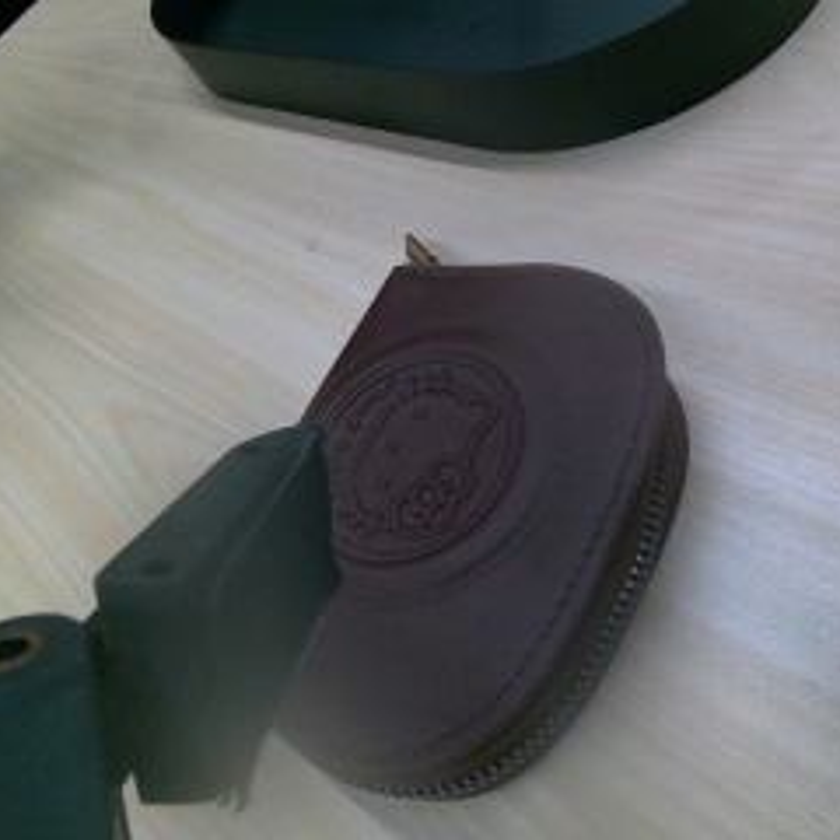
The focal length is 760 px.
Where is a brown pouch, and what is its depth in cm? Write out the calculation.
Position in the image: (495, 407)
Edges: (467, 793), (509, 266)
Span in pixels = sqrt((509 - 467)^2 + (793 - 266)^2) = 529 px
Actual span ≈ 10.7 cm
Distance from the camera = focal length * actual span / span in pixels = 760 * 10.7 / 529 = 15.4 cm
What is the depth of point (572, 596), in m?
0.128
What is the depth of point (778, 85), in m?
0.206
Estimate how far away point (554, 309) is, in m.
0.161
